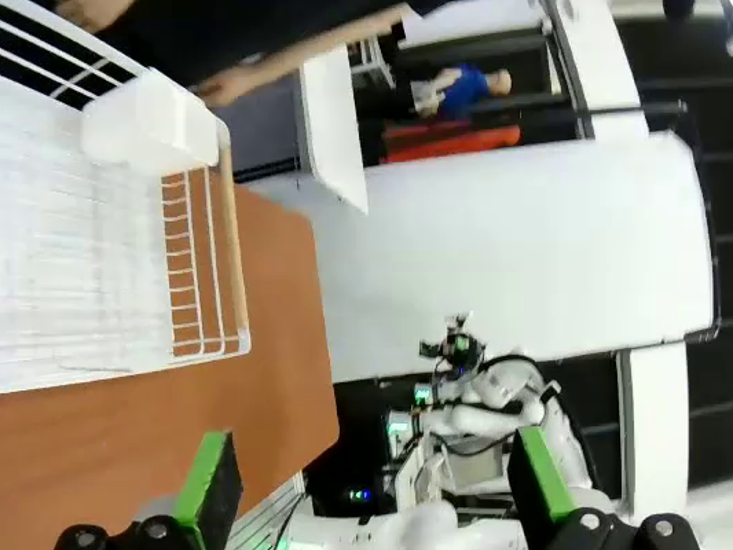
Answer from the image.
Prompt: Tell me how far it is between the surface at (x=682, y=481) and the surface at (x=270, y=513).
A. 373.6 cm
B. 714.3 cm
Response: A

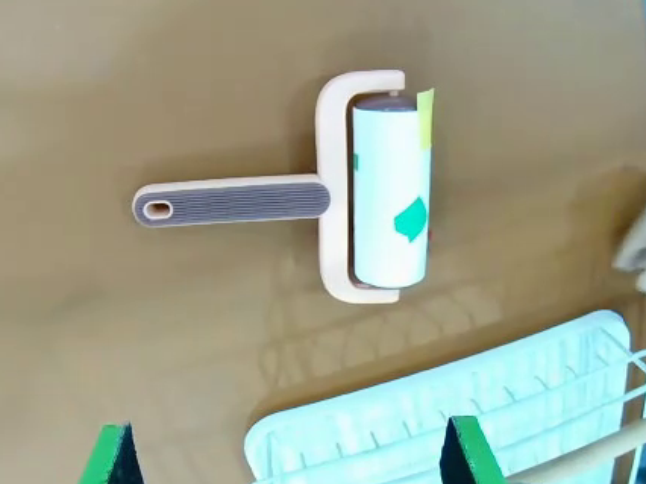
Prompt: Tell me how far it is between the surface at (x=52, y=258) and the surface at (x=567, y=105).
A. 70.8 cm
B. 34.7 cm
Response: B

